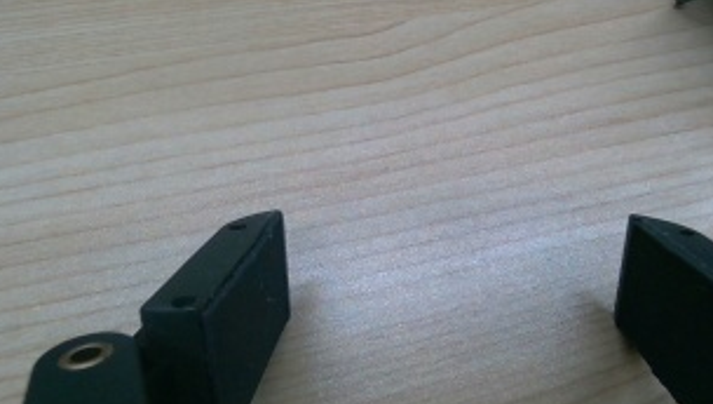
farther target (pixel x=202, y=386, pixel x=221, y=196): pixel x=221, y=196
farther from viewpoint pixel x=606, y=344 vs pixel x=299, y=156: pixel x=299, y=156
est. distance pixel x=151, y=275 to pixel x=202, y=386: 5.6cm
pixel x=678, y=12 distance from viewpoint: 14.5cm
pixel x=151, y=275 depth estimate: 11.6cm
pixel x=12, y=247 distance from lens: 12.2cm
